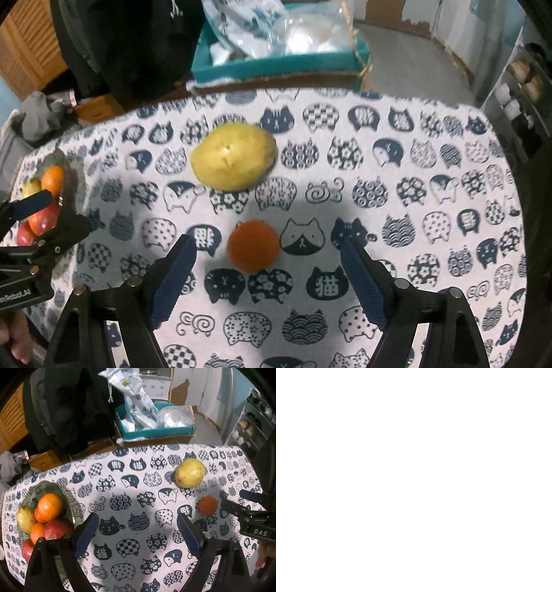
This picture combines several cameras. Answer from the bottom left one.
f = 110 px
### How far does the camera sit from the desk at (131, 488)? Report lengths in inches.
8.4 inches

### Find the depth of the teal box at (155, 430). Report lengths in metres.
0.358 metres

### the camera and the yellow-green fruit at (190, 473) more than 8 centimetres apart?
yes

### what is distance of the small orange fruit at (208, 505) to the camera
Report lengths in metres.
0.181 metres

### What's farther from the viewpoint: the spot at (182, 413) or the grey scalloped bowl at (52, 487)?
the spot at (182, 413)

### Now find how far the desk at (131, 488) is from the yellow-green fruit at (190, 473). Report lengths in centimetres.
12.2 centimetres

